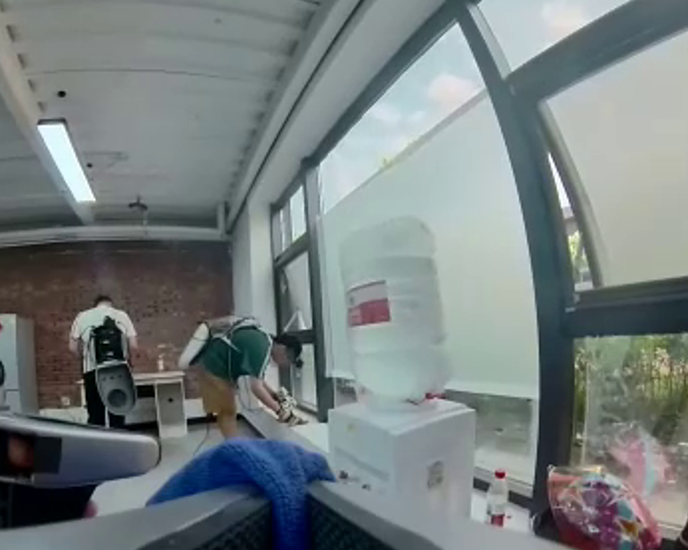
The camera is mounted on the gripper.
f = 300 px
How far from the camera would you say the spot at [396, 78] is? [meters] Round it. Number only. 1.7
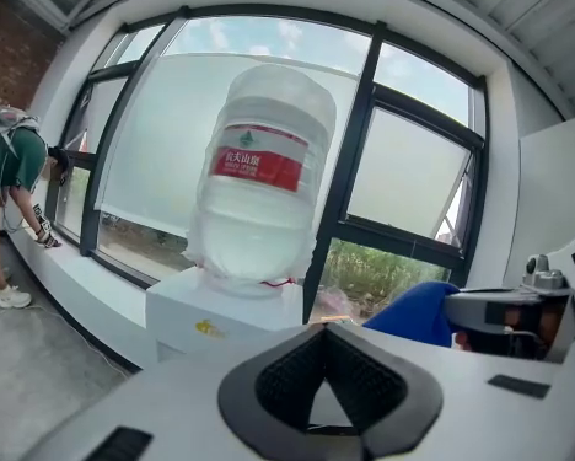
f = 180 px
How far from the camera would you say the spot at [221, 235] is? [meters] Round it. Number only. 0.3
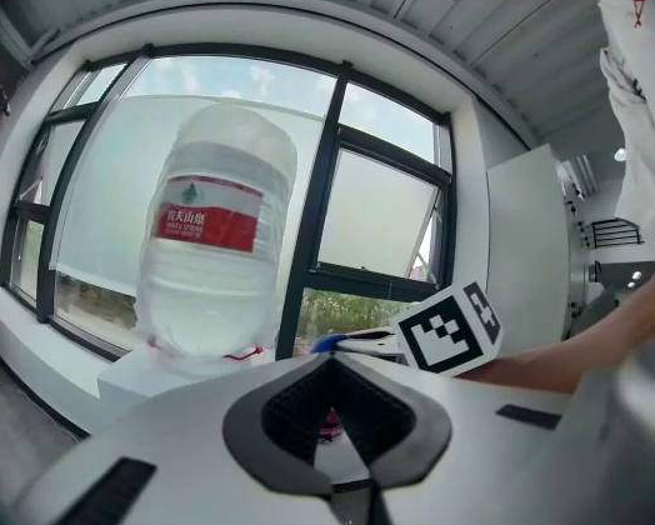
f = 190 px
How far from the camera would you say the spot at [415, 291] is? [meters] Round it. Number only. 1.0
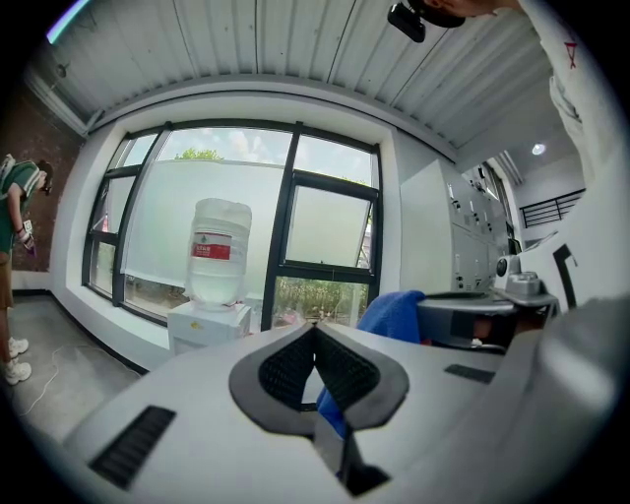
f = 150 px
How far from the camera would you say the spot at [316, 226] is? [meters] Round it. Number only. 1.4
